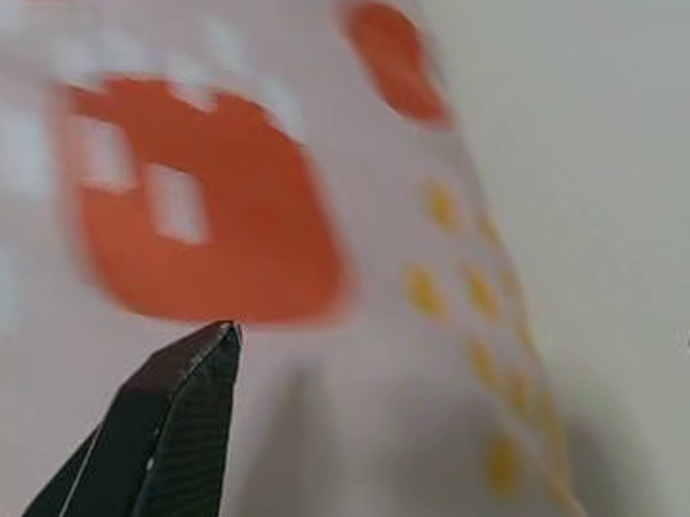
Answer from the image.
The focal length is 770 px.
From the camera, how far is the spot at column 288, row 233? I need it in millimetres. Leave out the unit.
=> 178
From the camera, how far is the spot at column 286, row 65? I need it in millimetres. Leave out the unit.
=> 206
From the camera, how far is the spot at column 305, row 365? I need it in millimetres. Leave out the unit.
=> 163
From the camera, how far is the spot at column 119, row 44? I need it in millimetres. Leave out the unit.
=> 180
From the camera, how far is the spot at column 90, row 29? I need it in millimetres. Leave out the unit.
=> 179
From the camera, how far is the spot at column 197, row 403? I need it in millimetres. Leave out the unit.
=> 94
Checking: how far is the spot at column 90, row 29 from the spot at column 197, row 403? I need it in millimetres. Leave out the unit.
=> 117
